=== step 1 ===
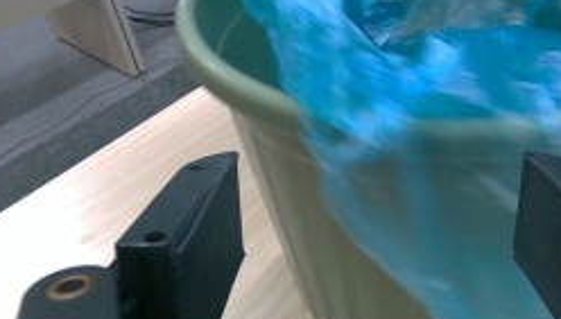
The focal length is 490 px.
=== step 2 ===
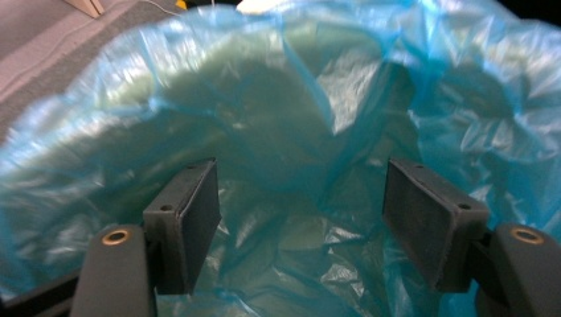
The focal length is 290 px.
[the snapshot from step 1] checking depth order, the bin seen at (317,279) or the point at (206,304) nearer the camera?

point at (206,304)

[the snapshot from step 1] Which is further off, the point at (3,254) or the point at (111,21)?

point at (111,21)

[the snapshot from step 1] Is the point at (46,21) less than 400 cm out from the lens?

yes

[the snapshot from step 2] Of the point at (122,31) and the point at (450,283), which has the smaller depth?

point at (450,283)

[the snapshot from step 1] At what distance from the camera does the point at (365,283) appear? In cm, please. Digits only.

23.5

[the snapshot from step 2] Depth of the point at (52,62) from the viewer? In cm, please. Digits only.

119.2

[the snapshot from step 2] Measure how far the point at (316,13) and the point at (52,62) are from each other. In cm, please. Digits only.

151.0

